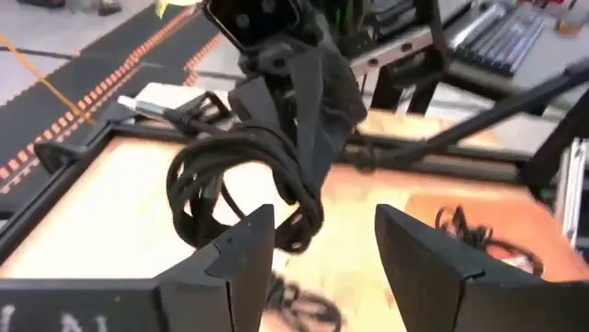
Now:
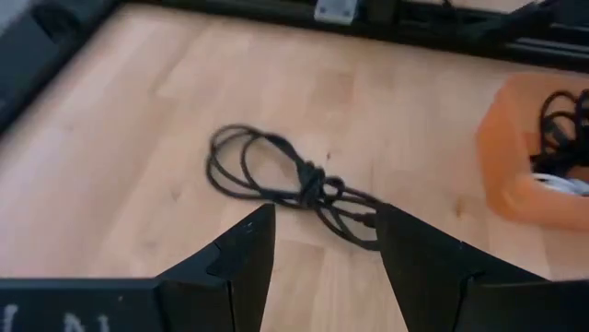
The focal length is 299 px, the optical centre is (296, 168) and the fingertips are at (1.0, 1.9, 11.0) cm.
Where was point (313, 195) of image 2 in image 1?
[276, 300]
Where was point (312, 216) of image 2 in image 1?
[275, 315]
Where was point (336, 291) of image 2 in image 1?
out of view
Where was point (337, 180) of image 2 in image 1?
[294, 285]
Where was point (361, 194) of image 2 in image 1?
[313, 294]
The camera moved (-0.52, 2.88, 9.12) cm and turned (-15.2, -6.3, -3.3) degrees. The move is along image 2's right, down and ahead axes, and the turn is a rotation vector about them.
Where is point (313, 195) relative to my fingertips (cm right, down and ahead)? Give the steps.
In image 1: (276, 300)
Lens distortion: small, but the shift is too small to rely on once the turn is undone
Depth ≈ 24.7 cm
Right of the camera = (x - centre x) × depth / focal length = (313 - 296) × 24.7 / 299 = 1.4 cm
Down from the camera = (y - centre y) × depth / focal length = (195 - 168) × 24.7 / 299 = 2.2 cm
From the fingertips = (right, down, depth) - fingertips = (1.4, 2.2, 24.7) - (1.0, 1.9, 11.0) = (0.4, 0.3, 13.7) cm
Between the fingers? no
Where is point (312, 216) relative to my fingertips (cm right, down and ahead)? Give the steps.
In image 1: (275, 315)
Lens distortion: small, but the shift is too small to rely on once the turn is undone
Depth ≈ 26.6 cm
Right of the camera = (x - centre x) × depth / focal length = (312 - 296) × 26.6 / 299 = 1.4 cm
Down from the camera = (y - centre y) × depth / focal length = (216 - 168) × 26.6 / 299 = 4.3 cm
From the fingertips = (right, down, depth) - fingertips = (1.4, 4.3, 26.6) - (1.0, 1.9, 11.0) = (0.4, 2.4, 15.6) cm
Between the fingers? no
